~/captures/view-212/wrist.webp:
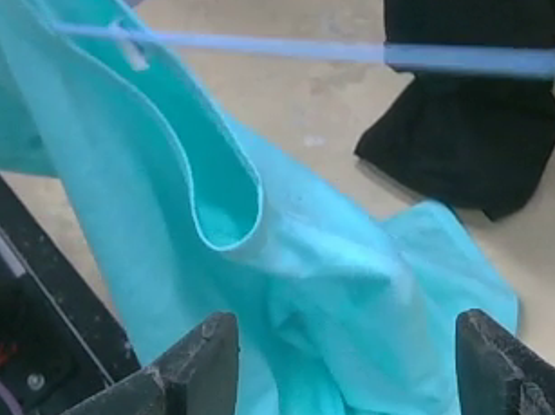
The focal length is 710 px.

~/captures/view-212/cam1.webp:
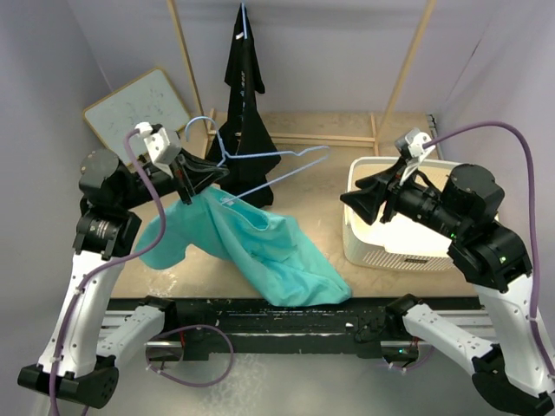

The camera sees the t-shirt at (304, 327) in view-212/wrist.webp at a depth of 50.3cm.
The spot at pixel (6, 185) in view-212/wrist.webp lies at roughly 78.5cm from the camera.
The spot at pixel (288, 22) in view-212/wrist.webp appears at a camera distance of 78.5cm.
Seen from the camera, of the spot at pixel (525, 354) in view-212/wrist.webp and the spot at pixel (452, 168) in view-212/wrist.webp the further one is the spot at pixel (452, 168) in view-212/wrist.webp.
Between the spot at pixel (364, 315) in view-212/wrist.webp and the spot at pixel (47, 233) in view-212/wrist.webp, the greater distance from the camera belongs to the spot at pixel (47, 233) in view-212/wrist.webp.
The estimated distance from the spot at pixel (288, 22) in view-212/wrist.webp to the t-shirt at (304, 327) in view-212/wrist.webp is 40.2cm.
